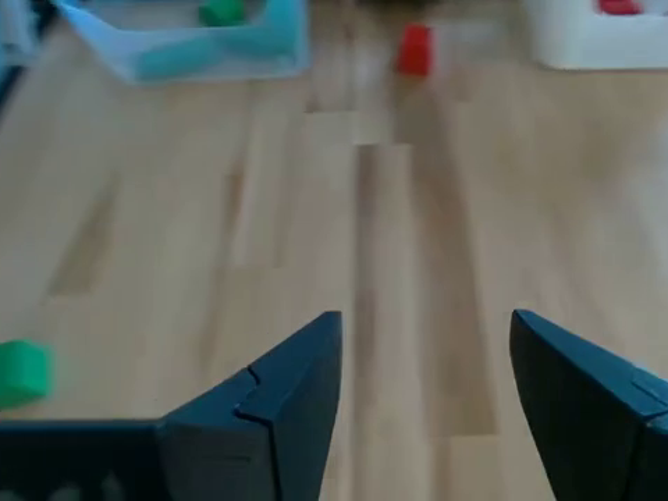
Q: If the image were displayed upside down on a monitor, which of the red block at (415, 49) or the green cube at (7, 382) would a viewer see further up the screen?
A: The green cube.
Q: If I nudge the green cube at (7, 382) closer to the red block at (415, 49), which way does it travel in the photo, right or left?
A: Right.
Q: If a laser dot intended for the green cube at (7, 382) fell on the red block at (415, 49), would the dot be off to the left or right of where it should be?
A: Right.
